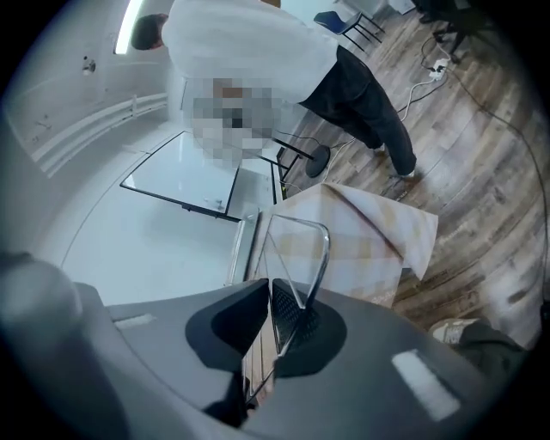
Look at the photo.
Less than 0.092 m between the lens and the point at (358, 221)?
No.
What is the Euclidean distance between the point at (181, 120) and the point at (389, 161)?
Approximately 3.190 m.
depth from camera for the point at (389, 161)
Maybe 0.666 m.
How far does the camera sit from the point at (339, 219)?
Roughly 0.143 m from the viewpoint.
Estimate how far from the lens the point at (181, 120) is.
1.857 m.
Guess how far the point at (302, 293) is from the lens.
Approximately 0.076 m.
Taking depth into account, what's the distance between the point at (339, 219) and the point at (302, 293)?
About 0.101 m.
